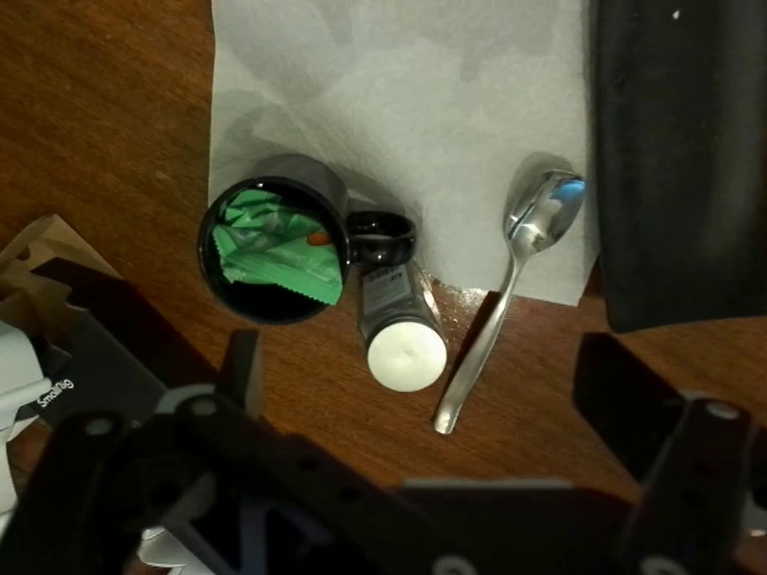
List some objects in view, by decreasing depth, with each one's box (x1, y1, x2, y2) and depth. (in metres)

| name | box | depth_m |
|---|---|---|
| white paper napkin | [209, 0, 598, 304] | 0.362 |
| silver spoon | [434, 169, 585, 434] | 0.350 |
| black mug | [198, 154, 416, 324] | 0.337 |
| green wrapped packet | [213, 189, 343, 305] | 0.331 |

